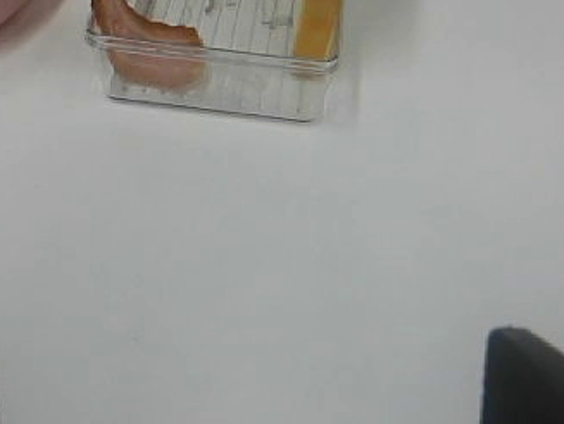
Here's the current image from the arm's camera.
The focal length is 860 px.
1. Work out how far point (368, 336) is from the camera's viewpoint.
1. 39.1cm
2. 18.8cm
1
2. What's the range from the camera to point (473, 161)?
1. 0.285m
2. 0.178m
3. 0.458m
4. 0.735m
3
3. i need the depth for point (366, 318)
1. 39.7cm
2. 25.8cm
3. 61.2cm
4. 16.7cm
1
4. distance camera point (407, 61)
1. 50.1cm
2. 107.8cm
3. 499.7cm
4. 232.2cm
1
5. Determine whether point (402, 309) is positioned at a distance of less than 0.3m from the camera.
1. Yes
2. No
2
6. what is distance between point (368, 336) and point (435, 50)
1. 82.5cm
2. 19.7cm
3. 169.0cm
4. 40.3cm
2
